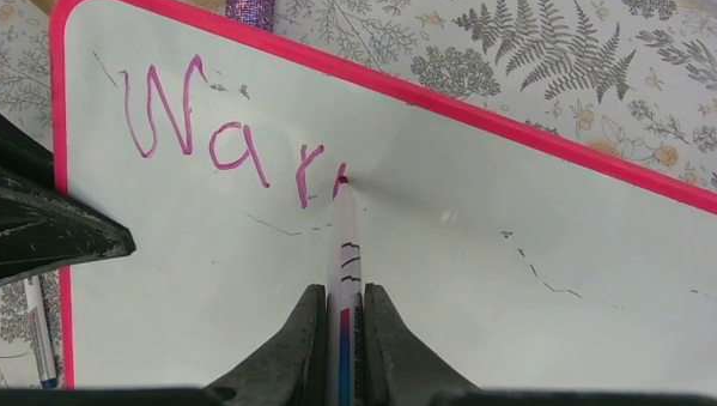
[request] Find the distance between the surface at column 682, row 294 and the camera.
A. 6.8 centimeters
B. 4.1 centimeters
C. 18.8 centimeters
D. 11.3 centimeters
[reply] C
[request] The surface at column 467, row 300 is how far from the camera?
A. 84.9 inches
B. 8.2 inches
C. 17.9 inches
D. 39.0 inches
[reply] B
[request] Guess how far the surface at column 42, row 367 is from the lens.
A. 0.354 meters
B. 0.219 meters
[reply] A
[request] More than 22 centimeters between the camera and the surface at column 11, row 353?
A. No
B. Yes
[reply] B
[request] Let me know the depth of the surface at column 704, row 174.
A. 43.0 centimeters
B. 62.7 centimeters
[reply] A
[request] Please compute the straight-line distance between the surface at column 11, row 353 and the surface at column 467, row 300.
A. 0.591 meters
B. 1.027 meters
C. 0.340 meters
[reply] C
